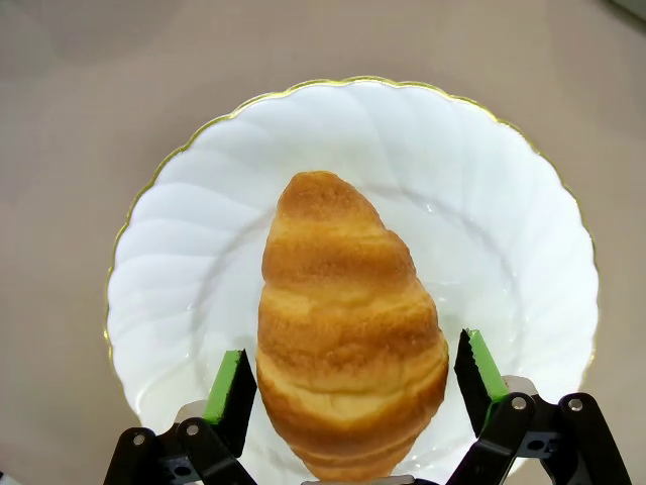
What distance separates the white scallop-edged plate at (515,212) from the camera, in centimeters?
12.8 centimeters
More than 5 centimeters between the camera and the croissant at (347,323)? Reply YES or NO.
YES
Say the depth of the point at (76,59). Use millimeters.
126 millimeters
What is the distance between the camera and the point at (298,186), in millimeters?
113 millimeters
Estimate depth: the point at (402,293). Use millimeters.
111 millimeters
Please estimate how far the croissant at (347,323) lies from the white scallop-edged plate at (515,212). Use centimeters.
7.9 centimeters
